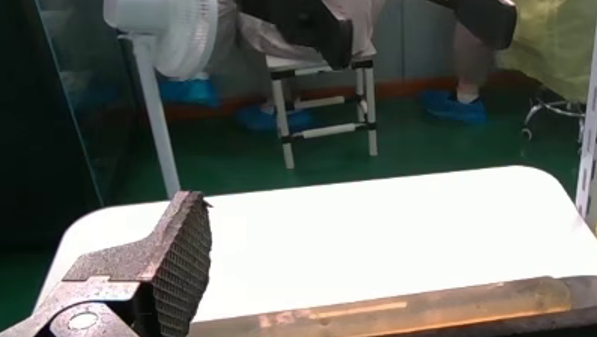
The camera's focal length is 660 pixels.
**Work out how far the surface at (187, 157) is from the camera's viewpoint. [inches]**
103.8 inches

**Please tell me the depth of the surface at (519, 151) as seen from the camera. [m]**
2.434 metres

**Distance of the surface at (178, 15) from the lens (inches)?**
67.9 inches

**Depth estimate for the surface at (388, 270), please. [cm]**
66.5 centimetres

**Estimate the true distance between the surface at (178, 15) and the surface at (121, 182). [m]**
0.960 metres

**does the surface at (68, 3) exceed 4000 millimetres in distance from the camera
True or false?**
false

